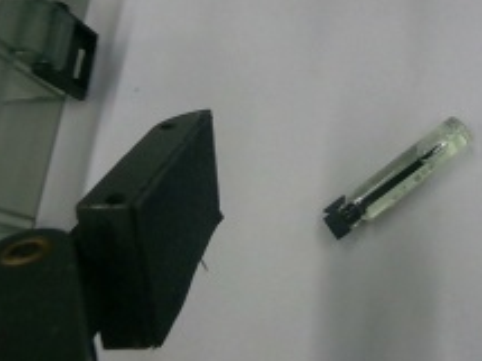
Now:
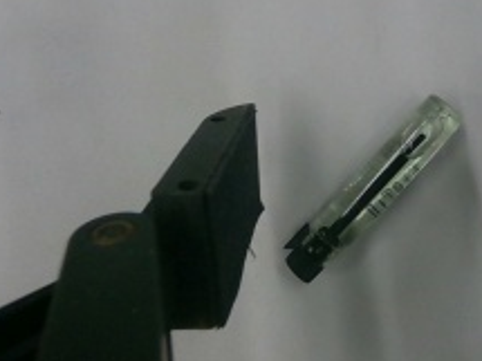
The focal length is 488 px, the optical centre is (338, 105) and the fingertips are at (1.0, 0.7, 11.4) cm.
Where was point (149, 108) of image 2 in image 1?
[243, 101]
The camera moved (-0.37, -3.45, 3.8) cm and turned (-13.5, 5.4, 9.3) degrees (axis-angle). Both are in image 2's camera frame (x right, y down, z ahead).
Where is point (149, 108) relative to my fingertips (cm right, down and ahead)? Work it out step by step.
Match in image 1: (243, 101)
Lens distortion: small
Corrected for the turn = (243, 101) rotated by (13.5, -5.4, -9.3) degrees = (182, 3)
Parallax in y = 3 − 108 = -105 px
Pixels from centre = 3 − 105 = -102 px
Depth = (focal length × move down − pixels from centre × move ahead) ÷ parallax = (488 × (-3.45) − (-102) × 3.8) ÷ (-105) = (-1683.6 − (-387.6)) ÷ (-105) = -1296 ÷ (-105) = 12.3 cm
Right of the camera = (x − centre x) × depth ÷ focal length = (149 − 338) × 12.3 ÷ 488 = -4.8 cm
Down from the camera = (y − centre y) × depth ÷ focal length = (108 − 105) × 12.3 ÷ 488 = 0.1 cm
From the fingertips = (right, down, depth) − fingertips = (-4.8, 0.1, 12.3) − (1.0, 0.7, 11.4) = (-5.8, -0.6, 0.9) cm
Between the fingers? no
